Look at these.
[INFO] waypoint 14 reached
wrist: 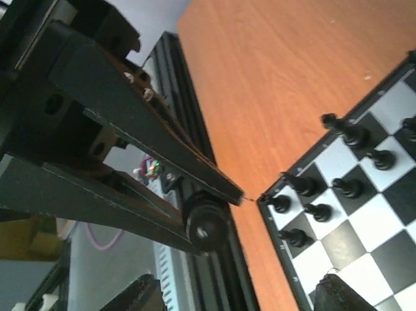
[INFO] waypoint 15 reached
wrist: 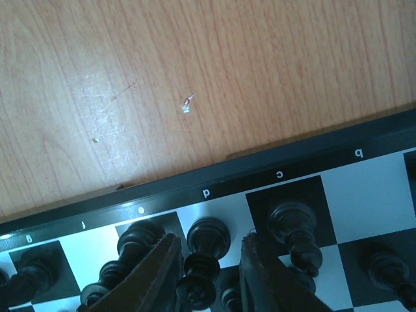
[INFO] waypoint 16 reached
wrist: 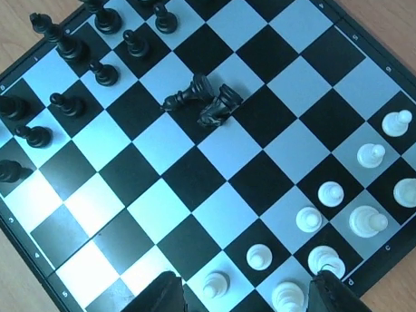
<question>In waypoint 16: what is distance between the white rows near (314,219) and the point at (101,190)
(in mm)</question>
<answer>143 mm.</answer>
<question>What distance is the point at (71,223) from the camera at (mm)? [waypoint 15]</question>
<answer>122 mm.</answer>
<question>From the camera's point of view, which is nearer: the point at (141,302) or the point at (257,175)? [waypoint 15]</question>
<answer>The point at (141,302).</answer>
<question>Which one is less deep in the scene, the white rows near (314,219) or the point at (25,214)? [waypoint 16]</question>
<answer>The white rows near (314,219).</answer>
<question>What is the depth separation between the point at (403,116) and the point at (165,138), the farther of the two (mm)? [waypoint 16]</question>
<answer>47 mm.</answer>
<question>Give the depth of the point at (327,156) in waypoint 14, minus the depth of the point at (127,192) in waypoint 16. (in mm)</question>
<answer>43 mm.</answer>
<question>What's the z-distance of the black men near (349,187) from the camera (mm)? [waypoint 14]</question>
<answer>254 mm.</answer>
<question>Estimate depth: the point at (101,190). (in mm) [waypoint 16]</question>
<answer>249 mm.</answer>
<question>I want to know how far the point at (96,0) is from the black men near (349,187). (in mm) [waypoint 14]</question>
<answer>209 mm.</answer>
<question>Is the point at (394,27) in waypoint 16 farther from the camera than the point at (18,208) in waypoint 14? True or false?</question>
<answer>True.</answer>
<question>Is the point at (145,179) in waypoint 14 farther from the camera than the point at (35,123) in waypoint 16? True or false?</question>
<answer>True.</answer>
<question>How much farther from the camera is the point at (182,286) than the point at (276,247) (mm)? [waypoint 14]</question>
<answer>124 mm.</answer>
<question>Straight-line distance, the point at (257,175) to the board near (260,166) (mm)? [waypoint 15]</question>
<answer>4 mm.</answer>
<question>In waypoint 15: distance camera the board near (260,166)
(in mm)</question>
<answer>105 mm.</answer>
